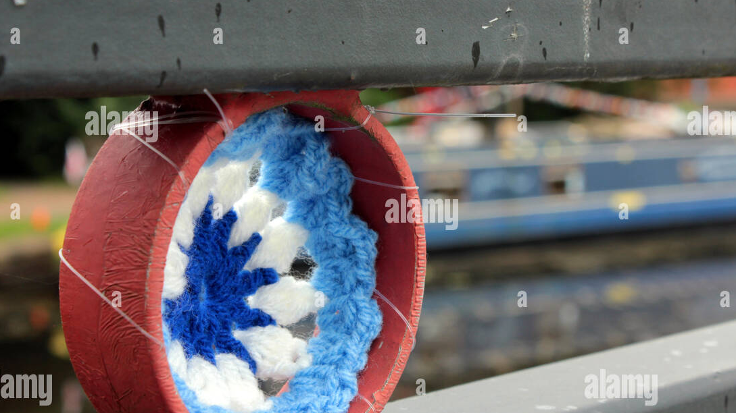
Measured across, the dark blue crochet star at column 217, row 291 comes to 1.8 in.
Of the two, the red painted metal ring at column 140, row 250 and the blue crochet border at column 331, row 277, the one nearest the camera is the red painted metal ring.
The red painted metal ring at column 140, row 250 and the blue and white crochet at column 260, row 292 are 2.5 in apart.
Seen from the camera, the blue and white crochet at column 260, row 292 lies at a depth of 17.8 in.
